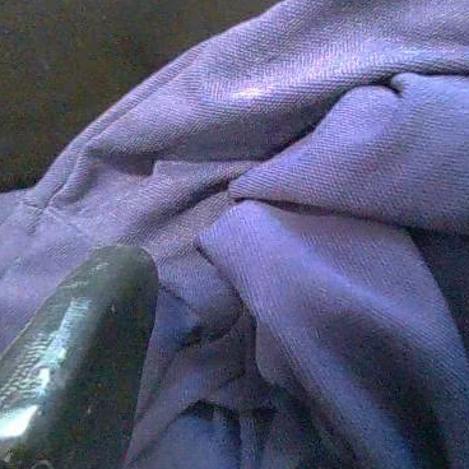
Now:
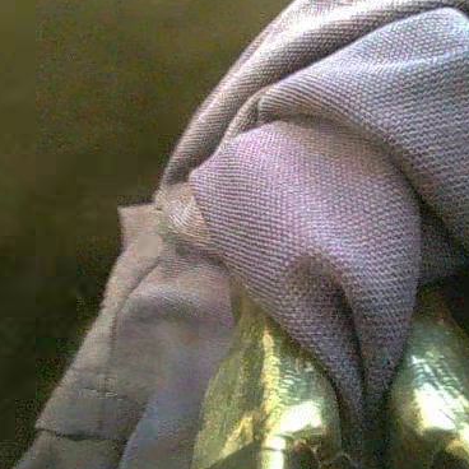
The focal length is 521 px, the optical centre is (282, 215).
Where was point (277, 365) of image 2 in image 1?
moved
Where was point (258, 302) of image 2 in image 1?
moved
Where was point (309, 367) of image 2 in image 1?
moved
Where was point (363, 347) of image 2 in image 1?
on the gripper
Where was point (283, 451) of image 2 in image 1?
moved
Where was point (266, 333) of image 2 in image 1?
moved
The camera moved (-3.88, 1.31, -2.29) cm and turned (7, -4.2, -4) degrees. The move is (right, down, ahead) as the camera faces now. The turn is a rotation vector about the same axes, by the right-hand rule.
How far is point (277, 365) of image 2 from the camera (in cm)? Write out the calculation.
Same point in image 1: it moved, so can't triangulate
Depth ≈ 6.1 cm
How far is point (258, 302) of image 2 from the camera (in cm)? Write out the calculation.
Same point in image 1: it moved, so can't triangulate
Depth ≈ 6.8 cm
